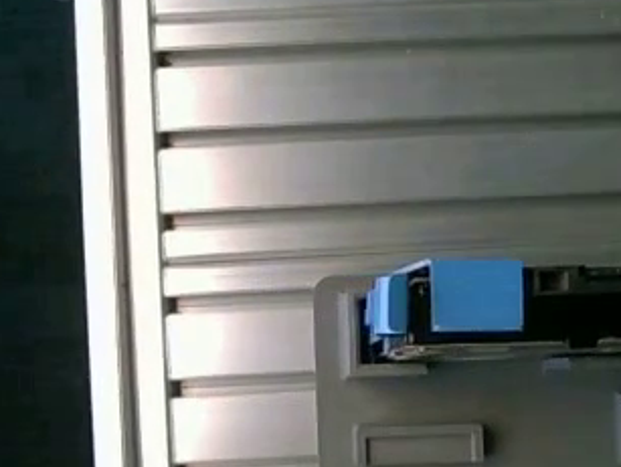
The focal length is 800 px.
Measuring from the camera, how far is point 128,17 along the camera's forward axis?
0.41 metres

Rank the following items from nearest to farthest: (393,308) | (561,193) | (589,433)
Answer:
(393,308)
(589,433)
(561,193)

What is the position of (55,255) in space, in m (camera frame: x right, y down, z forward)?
(-0.390, 0.036, 1.248)

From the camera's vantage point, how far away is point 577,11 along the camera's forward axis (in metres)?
0.40

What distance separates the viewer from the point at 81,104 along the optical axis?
40.1cm

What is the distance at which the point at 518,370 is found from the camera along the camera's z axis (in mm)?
368

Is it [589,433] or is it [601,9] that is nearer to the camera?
[589,433]

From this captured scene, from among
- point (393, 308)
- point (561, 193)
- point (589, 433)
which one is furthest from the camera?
point (561, 193)

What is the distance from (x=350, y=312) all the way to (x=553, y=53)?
171 millimetres

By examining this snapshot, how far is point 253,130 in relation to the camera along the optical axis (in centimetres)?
39.9

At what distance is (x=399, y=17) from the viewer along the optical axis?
405mm

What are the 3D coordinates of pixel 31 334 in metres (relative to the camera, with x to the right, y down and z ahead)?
(-0.426, 0.156, 1.228)

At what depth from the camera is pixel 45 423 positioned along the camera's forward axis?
1.21m

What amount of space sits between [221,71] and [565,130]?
17.0 cm

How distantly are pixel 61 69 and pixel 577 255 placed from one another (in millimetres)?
1078

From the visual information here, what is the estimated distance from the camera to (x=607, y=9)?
404 mm

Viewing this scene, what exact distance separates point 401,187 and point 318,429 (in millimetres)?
123

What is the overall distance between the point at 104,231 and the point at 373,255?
12.9 cm

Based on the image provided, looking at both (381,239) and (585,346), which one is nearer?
(585,346)

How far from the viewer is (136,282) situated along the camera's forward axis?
1.266 feet

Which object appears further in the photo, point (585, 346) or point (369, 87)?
point (369, 87)

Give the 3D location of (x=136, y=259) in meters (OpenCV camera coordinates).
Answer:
(-0.083, 0.013, 0.387)

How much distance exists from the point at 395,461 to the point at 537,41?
0.22 metres
